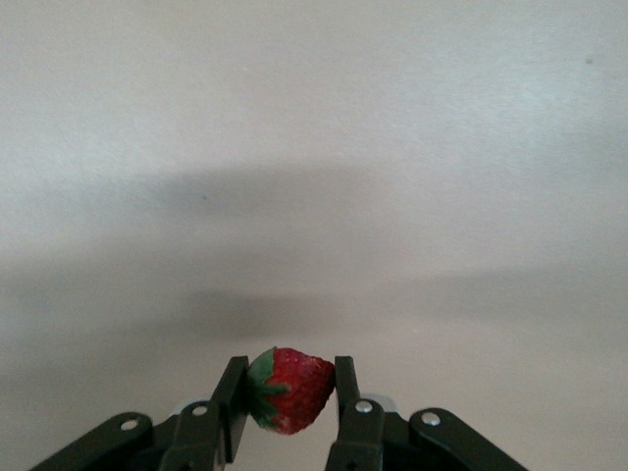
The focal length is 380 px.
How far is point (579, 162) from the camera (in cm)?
22.8
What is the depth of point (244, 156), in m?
0.242
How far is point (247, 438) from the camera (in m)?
0.274
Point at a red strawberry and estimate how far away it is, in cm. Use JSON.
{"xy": [290, 385], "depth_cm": 13.9}
